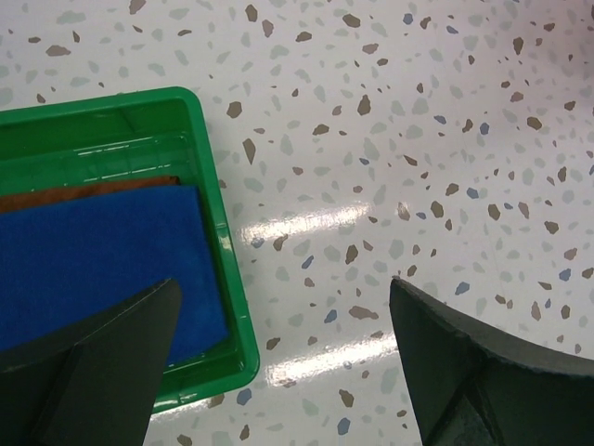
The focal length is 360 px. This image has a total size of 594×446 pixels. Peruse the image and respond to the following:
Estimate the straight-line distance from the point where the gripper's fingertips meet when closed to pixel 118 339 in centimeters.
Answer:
6.7

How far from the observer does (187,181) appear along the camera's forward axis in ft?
1.136

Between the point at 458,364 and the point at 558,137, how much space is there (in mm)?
472

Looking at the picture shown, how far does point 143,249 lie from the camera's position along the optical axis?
298 mm

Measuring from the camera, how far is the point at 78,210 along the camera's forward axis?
0.294 metres

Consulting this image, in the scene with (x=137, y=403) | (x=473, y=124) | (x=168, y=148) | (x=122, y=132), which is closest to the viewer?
(x=137, y=403)

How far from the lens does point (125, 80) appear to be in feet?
1.151

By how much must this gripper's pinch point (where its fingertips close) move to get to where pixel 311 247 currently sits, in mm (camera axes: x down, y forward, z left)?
(-3, 214, -17)

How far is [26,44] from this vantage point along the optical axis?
0.338 meters

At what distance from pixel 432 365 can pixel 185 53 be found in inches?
14.77

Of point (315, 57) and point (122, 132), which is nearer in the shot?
point (122, 132)

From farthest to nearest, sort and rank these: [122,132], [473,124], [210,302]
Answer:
[473,124]
[122,132]
[210,302]

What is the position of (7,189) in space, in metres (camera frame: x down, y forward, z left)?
(-0.033, 0.316, 0.261)

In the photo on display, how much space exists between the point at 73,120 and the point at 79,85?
0.079 m

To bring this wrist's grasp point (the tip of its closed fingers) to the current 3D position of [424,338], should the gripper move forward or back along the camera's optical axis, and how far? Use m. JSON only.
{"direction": "back", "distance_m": 0.041}

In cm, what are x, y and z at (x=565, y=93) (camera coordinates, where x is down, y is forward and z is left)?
(-16.7, 45.1, -33.2)

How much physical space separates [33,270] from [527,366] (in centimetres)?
33.5

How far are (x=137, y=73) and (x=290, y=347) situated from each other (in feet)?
1.004

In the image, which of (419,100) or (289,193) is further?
(419,100)

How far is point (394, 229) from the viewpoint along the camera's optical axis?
1.252ft

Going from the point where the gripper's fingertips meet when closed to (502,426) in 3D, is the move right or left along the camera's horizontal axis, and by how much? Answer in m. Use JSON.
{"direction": "right", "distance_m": 0.046}

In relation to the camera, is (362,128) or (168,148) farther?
(362,128)

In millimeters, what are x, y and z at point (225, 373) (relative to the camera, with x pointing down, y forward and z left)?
(115, 279, 60)

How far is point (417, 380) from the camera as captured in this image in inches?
4.47

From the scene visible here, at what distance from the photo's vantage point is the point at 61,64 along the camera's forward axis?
0.341 m

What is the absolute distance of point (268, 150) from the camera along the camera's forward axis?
36.8cm

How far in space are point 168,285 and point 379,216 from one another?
0.280m
